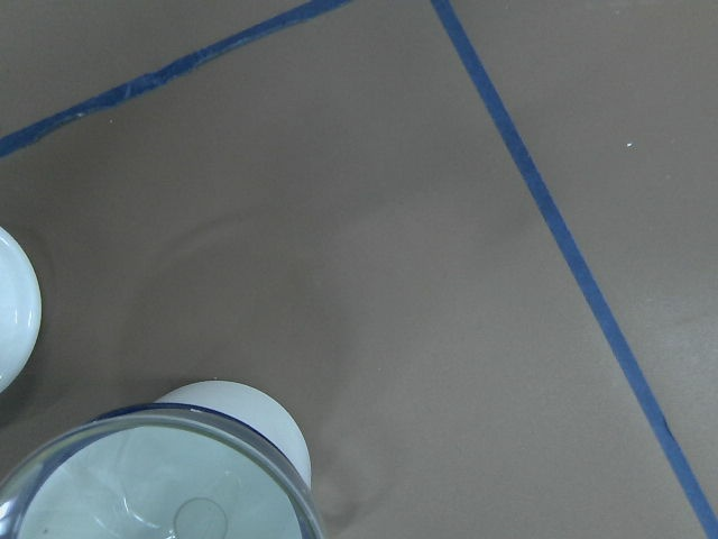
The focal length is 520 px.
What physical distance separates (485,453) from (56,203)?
256 millimetres

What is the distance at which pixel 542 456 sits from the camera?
0.270m

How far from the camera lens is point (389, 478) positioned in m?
0.266

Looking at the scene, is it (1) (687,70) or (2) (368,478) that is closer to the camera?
(2) (368,478)

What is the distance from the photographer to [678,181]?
283mm

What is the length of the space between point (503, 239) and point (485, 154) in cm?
4.7

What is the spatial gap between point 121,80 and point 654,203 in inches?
11.51

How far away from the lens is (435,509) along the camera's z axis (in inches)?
10.49

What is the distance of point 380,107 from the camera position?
0.279 meters

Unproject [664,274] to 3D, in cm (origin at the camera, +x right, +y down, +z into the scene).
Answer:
(16.4, 0.2, 27.9)

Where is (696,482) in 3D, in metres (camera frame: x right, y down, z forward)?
(0.178, 0.111, 0.273)

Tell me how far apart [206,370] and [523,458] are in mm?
170

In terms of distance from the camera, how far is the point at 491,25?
284 mm

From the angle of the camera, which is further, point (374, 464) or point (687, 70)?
point (687, 70)

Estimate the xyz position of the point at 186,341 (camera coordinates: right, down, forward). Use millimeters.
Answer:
(-88, 36, 267)

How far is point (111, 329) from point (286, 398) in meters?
0.096

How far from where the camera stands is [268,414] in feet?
0.840

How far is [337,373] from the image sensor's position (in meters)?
0.269

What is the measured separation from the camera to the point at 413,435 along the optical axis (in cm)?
26.8

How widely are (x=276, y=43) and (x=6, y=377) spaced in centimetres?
21.9
